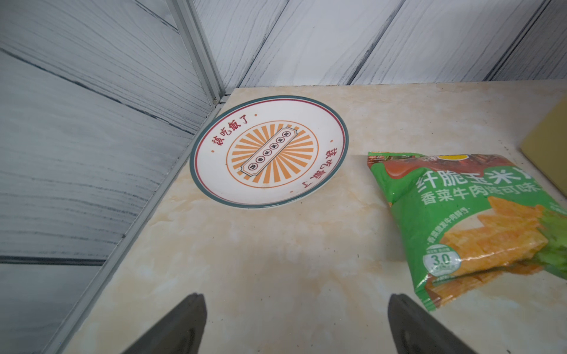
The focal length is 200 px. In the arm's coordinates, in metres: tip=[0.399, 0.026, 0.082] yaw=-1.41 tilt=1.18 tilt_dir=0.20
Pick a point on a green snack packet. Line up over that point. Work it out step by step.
Green snack packet: pixel (481, 223)
Where the gripper would land: (299, 325)
Error right in the image ≈ 0.125 m
Error up in the image ≈ 0.045 m
Image right, in the arm's axes = (cos(yaw), sin(yaw)) = (cos(-1.41), sin(-1.41)) = (0.160, -0.987)
Image up, in the arm's axes = (-sin(yaw), cos(yaw)) = (0.987, 0.160)
Move = error right * image right + error up * image up = 0.125 * (0.160, -0.987) + 0.045 * (0.987, 0.160) = (0.064, -0.116) m
Goal = tip + move = (0.399, 0.026) + (0.064, -0.116) = (0.463, -0.090) m
Distance to move = sqrt(0.064^2 + (-0.116)^2) = 0.132 m
Lined up before the move (within 0.02 m)? 0.132 >= 0.02, so no
